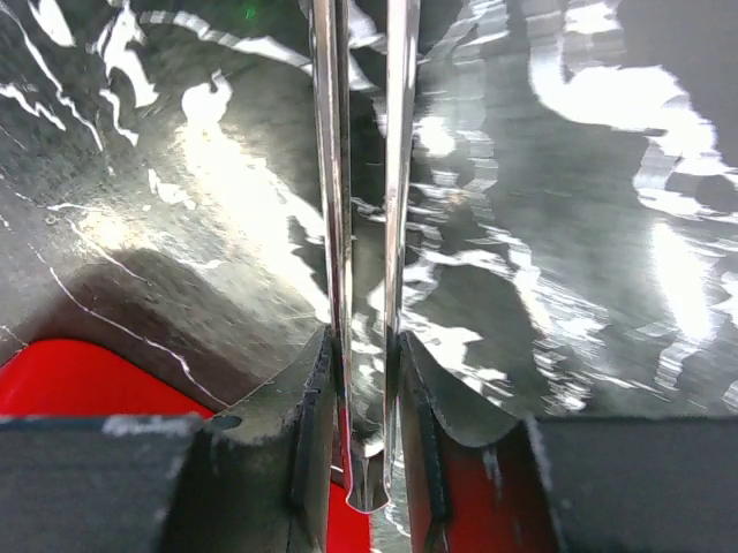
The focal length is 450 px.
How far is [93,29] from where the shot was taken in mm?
100

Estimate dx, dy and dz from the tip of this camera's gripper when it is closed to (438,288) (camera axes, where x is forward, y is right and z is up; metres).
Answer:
(0.000, 0.023, 0.017)

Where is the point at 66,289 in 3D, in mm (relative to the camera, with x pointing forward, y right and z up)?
(142, -98, -3)

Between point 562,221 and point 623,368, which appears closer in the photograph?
point 562,221

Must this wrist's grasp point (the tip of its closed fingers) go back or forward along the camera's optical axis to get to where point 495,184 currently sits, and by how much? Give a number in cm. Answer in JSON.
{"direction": "back", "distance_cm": 2.1}

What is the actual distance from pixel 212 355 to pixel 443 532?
0.388 feet

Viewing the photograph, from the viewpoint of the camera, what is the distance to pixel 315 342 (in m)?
0.129

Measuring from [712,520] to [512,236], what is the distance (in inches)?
4.51

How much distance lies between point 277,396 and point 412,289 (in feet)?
0.232

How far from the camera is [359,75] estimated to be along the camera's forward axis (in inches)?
4.26

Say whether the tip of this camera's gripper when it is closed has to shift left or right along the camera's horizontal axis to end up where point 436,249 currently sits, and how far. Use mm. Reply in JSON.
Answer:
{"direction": "right", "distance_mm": 21}

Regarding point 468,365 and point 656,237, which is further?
point 468,365

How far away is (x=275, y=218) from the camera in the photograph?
0.429ft

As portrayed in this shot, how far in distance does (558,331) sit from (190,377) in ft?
0.451

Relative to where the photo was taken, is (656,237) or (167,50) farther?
(656,237)

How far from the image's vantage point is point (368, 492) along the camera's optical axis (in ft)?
0.681

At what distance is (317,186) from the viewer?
0.411 ft

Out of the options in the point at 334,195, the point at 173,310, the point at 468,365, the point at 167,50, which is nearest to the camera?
the point at 167,50

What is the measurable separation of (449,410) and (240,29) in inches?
3.69

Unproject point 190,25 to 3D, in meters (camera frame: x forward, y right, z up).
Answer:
(0.100, -0.041, 0.057)

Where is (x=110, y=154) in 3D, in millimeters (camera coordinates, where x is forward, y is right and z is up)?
(117, -69, 33)

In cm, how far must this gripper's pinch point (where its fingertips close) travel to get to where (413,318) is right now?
1.8

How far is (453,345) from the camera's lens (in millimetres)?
166

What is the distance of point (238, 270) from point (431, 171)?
0.066 metres

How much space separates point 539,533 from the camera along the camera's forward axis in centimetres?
3.3

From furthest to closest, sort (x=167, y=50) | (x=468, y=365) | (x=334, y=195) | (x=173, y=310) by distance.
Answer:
(x=468, y=365), (x=173, y=310), (x=334, y=195), (x=167, y=50)

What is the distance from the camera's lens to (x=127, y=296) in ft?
0.476
